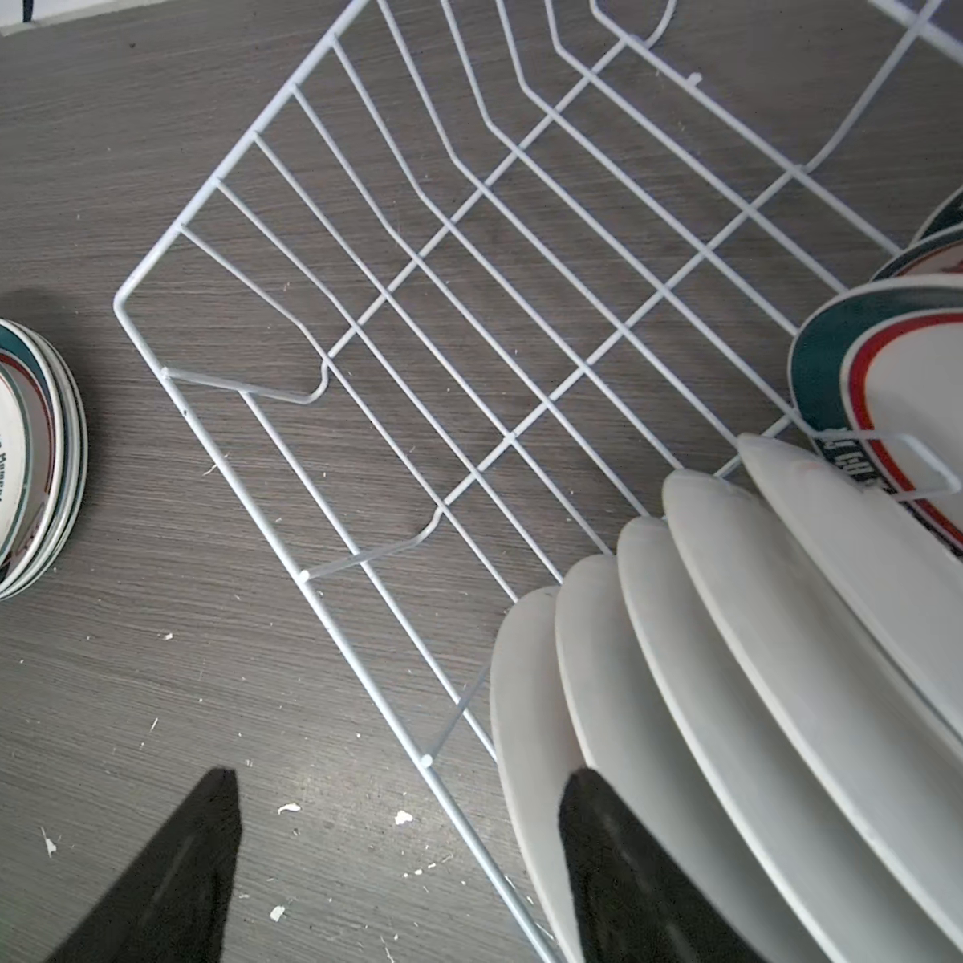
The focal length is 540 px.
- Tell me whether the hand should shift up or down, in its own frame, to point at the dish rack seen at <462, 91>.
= up
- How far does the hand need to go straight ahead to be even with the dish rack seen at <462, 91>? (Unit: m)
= 0.338
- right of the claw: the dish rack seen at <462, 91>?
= yes
